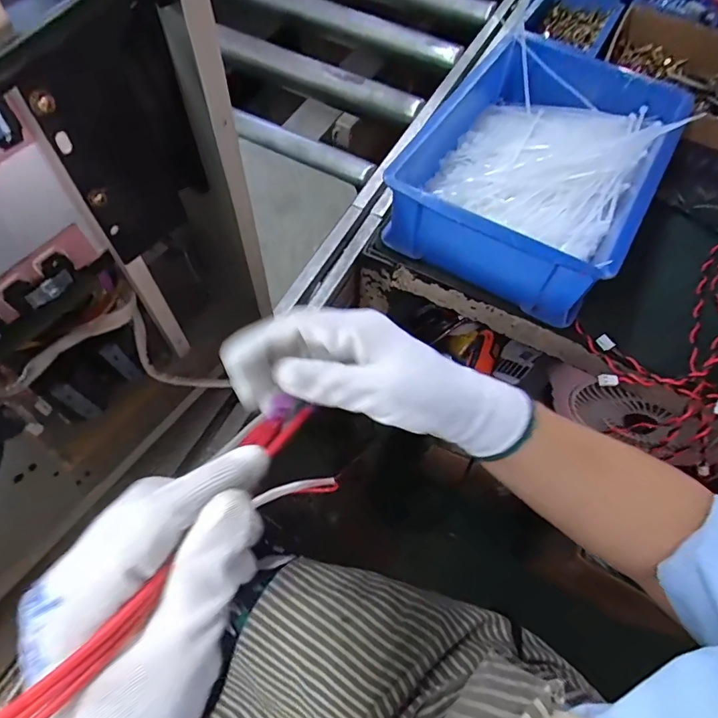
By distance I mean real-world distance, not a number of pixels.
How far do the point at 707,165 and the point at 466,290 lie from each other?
35.4 cm

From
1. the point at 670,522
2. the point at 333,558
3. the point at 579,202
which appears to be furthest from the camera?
the point at 333,558

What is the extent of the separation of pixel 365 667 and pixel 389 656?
1.01 inches

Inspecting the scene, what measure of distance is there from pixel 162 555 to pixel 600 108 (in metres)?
0.615

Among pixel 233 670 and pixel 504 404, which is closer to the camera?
pixel 504 404

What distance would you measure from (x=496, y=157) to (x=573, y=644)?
0.987 metres

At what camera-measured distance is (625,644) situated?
2.984 feet

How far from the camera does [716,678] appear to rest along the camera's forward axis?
0.204 m

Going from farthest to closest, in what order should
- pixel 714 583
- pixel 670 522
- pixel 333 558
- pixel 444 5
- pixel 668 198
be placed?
pixel 333 558
pixel 444 5
pixel 668 198
pixel 670 522
pixel 714 583

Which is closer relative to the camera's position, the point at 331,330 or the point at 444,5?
the point at 331,330

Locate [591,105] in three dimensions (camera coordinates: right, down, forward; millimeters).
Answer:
(268, -292, 525)

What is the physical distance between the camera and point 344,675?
437 millimetres

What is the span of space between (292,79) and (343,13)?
0.181 m

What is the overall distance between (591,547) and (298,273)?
348 mm

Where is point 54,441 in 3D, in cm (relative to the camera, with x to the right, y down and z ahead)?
(-22.9, 6.2, 34.3)

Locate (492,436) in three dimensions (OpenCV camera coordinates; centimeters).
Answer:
(8.3, 4.8, 28.4)

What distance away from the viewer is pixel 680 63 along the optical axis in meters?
0.589

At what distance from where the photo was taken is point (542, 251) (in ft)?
1.175

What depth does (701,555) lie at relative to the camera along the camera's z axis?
273mm

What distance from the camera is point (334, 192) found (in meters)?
0.516

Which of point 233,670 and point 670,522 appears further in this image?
point 233,670

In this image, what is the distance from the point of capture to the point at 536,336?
44.6 cm

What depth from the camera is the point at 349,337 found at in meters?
0.258
